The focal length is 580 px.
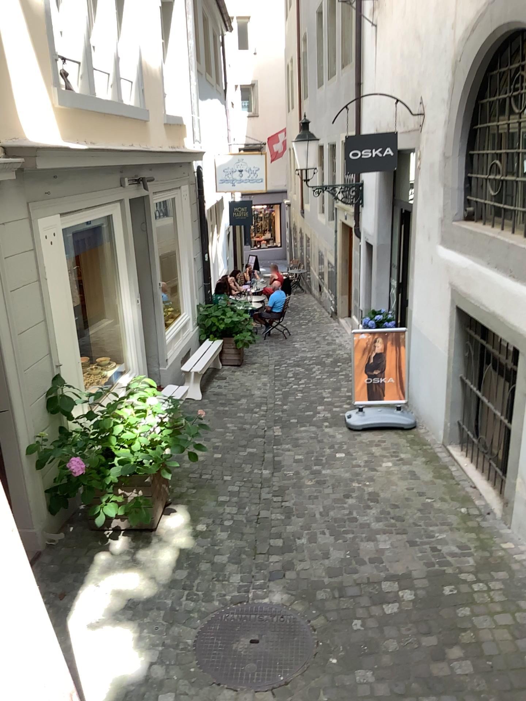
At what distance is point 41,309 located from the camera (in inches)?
169

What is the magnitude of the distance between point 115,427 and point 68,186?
2017mm

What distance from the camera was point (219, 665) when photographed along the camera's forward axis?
3309 mm

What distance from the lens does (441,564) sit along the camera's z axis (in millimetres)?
4004

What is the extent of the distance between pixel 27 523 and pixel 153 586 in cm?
104

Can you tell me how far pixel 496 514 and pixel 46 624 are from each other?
3.39 metres

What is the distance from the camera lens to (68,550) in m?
4.28

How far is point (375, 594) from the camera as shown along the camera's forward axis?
378cm

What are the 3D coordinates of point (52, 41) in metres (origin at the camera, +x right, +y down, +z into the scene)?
(-1.66, -2.40, 4.56)

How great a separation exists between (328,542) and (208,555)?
2.99 ft

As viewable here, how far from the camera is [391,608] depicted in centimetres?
363

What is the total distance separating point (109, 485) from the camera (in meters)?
4.53

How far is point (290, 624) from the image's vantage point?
3.60 m

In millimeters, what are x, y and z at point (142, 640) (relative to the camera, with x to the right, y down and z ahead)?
(-725, 1744, 3482)

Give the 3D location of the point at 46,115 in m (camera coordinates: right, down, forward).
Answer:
(-1.66, -1.78, 4.45)

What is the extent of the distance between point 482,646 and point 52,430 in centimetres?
325

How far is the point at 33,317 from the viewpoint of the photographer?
164 inches
